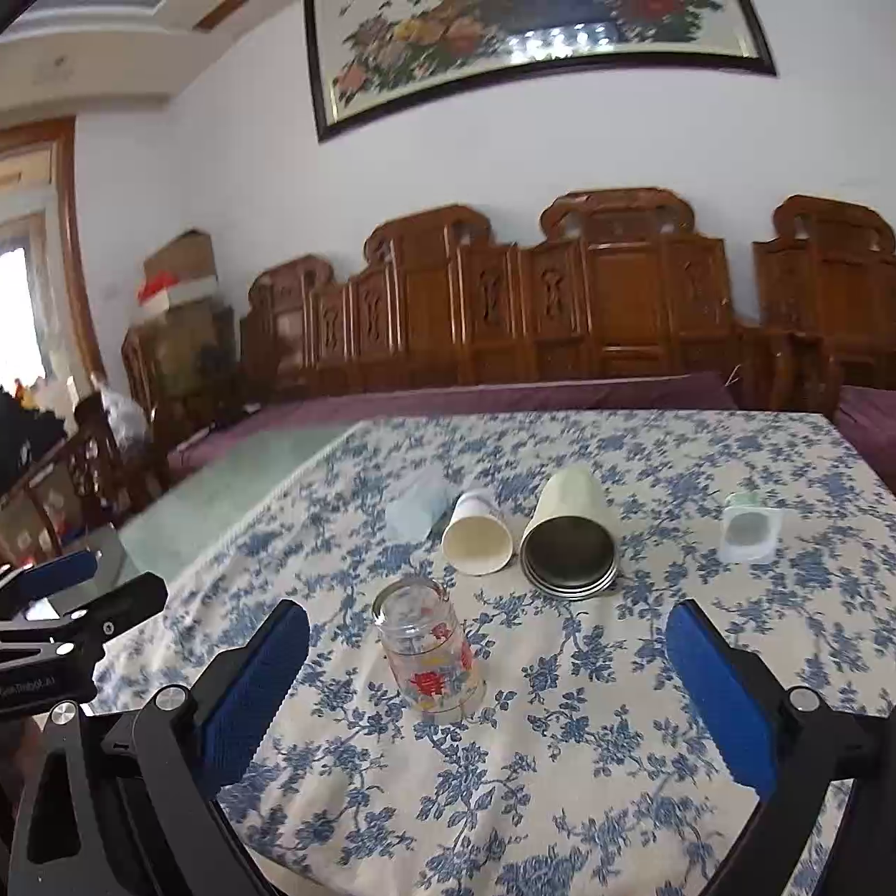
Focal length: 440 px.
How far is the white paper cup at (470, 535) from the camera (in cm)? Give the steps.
Actual size ≈ 7.0 cm
Opposite edges: (441, 549), (504, 521)
Size in the image = √((504 - 441)² + (549 - 521)²) = 69 px
Distance from the camera = focal length × actual size / size in the image = 440 × 7.0 / 69 = 44.6 cm
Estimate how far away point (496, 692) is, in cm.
32.2
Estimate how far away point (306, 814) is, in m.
0.229
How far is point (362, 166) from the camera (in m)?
1.395
